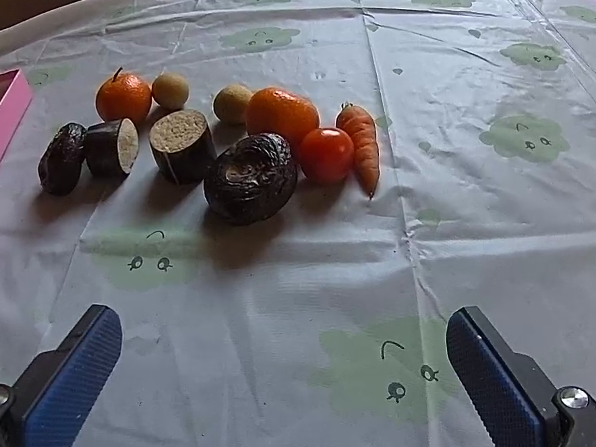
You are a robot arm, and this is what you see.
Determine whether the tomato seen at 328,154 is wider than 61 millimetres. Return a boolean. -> false
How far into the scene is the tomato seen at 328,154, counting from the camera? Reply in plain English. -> The camera is separated from the tomato seen at 328,154 by 199 millimetres.
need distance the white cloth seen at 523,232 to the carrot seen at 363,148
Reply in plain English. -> Straight-line distance, the white cloth seen at 523,232 to the carrot seen at 363,148: 94 millimetres.
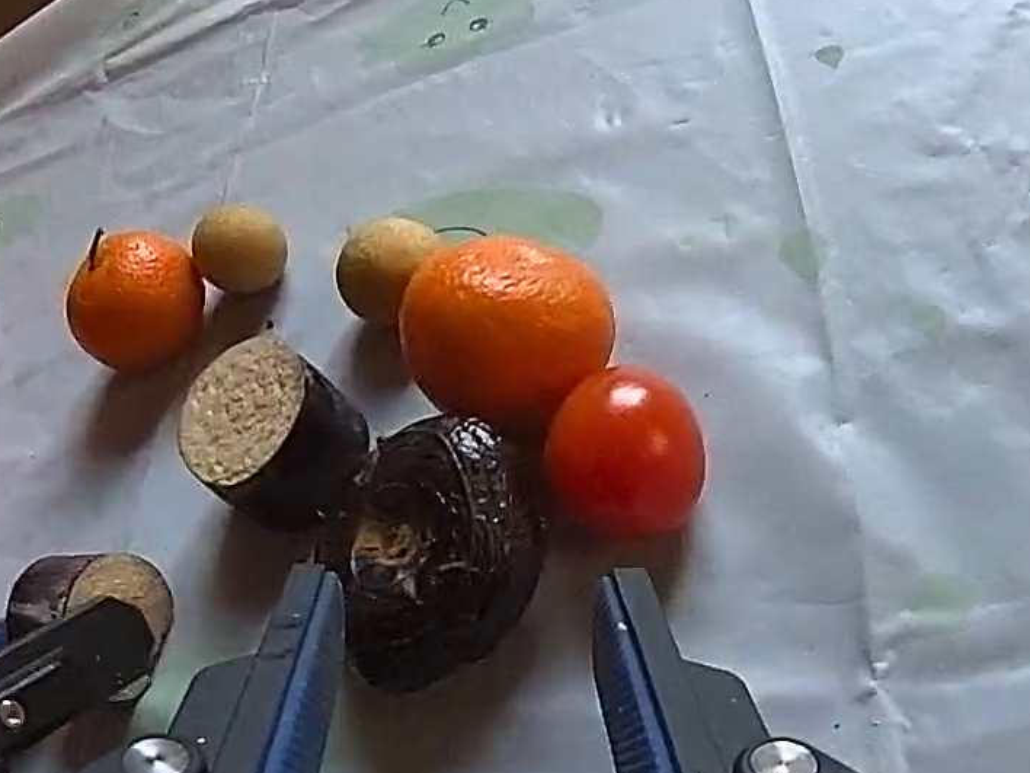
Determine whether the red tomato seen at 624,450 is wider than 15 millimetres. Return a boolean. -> true
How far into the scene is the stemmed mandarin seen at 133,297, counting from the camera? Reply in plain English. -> The camera is separated from the stemmed mandarin seen at 133,297 by 220 millimetres.
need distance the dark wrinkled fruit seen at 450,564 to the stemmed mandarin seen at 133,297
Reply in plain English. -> Straight-line distance, the dark wrinkled fruit seen at 450,564 to the stemmed mandarin seen at 133,297: 125 millimetres.
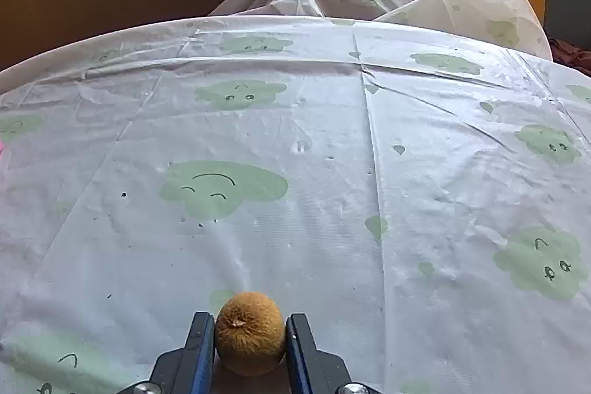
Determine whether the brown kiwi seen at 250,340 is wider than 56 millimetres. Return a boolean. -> false
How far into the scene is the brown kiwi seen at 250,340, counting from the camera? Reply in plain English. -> The camera is separated from the brown kiwi seen at 250,340 by 106 millimetres.
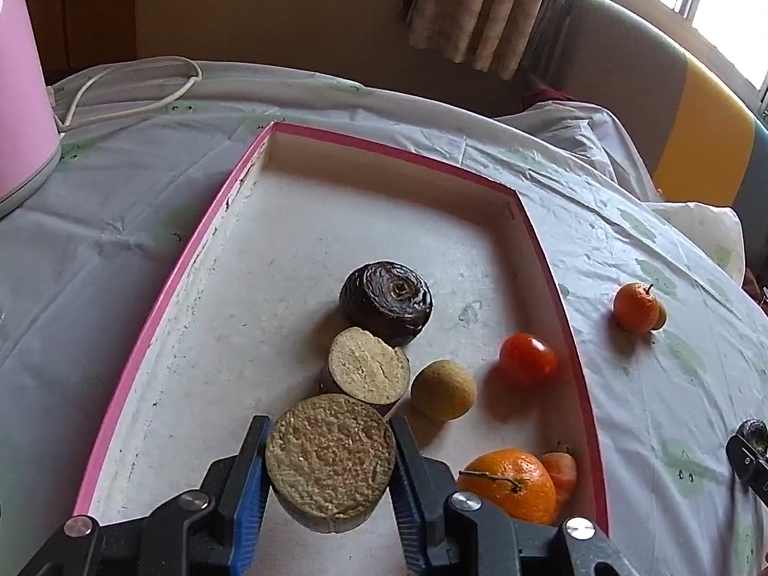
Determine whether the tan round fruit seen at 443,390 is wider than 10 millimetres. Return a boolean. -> true
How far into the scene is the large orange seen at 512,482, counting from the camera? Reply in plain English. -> The camera is separated from the large orange seen at 512,482 by 112 millimetres.
